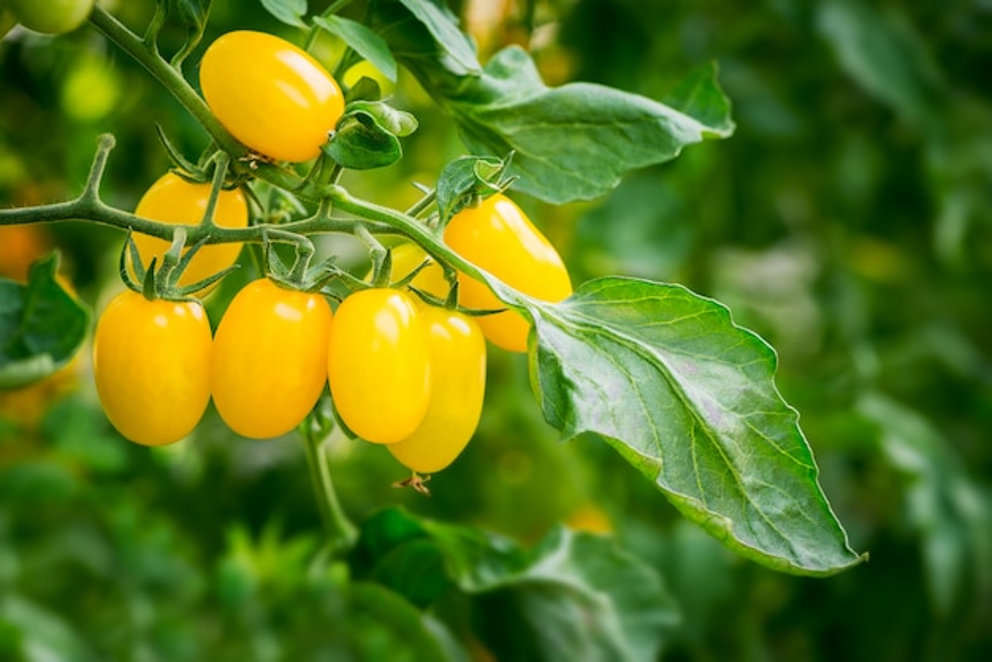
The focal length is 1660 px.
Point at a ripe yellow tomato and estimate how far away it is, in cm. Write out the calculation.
Pixel: (447, 391)
Edge pixels: (431, 472), (463, 315)
Size in pixels = √((463 - 431)² + (472 - 315)²) = 160 px
True size ≈ 3.7 cm
Depth = focal length × true size / size in pixels = 1660 × 3.7 / 160 = 38.4 cm
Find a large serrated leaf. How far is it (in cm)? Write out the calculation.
Pixel: (688, 414)
Edge pixels: (492, 284), (850, 566)
Size in pixels = √((850 - 492)² + (566 - 284)²) = 456 px
True size ≈ 10.4 cm
Depth = focal length × true size / size in pixels = 1660 × 10.4 / 456 = 37.9 cm
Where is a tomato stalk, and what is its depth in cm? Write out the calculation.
Pixel: (423, 241)
Edge pixels: (333, 187), (525, 301)
Size in pixels = √((525 - 333)² + (301 - 187)²) = 223 px
True size ≈ 5.0 cm
Depth = focal length × true size / size in pixels = 1660 × 5.0 / 223 = 37.2 cm
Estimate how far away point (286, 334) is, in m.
0.372
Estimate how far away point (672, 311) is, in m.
0.388
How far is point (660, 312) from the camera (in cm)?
39.0
